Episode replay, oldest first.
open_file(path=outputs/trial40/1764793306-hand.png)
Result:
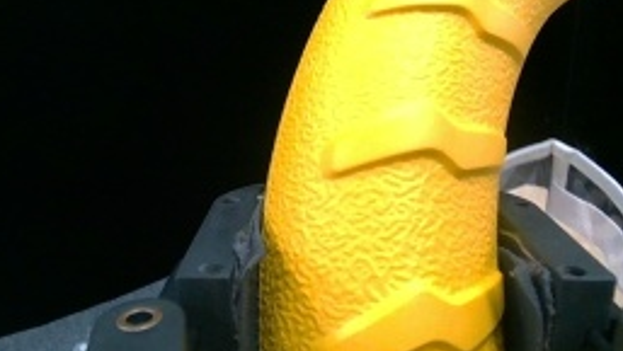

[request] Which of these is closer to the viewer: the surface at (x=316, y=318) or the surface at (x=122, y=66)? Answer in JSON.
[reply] {"value": "surface at (x=316, y=318)"}
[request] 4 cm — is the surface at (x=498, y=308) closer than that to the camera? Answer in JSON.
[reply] {"value": false}
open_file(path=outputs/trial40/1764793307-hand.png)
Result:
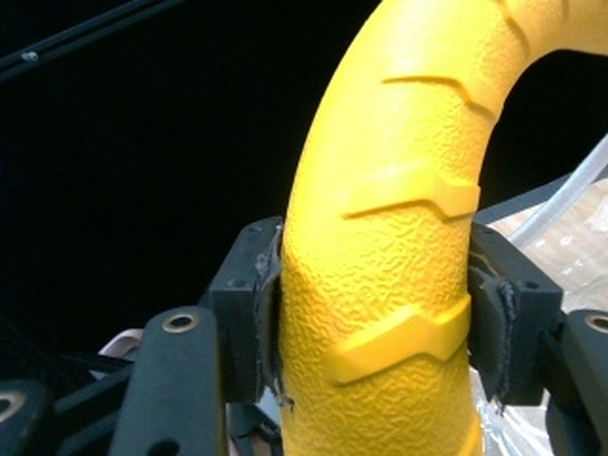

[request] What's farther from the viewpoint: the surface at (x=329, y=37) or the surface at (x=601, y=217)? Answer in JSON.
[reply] {"value": "surface at (x=329, y=37)"}
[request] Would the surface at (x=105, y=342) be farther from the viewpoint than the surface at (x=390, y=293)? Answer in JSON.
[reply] {"value": true}
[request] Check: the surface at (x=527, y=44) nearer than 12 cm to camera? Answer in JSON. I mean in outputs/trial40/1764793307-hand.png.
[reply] {"value": true}
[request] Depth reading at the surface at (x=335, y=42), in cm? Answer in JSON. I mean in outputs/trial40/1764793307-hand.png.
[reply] {"value_cm": 97.2}
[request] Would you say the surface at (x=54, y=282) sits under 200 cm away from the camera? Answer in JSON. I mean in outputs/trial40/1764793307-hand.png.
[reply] {"value": true}
